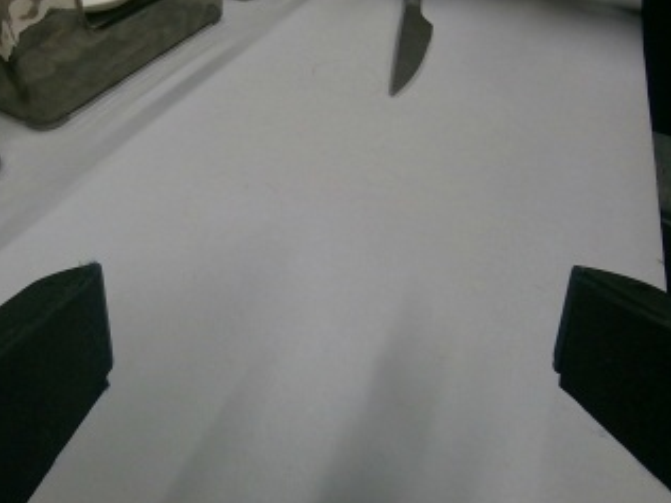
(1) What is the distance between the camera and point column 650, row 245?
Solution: Around 8.5 inches
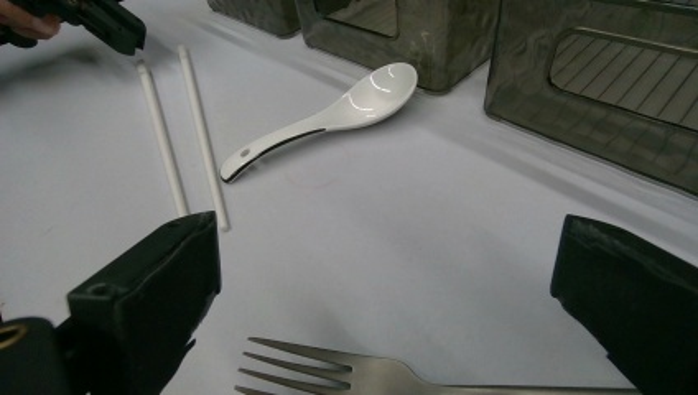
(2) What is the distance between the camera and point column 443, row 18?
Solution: Around 8.0 inches
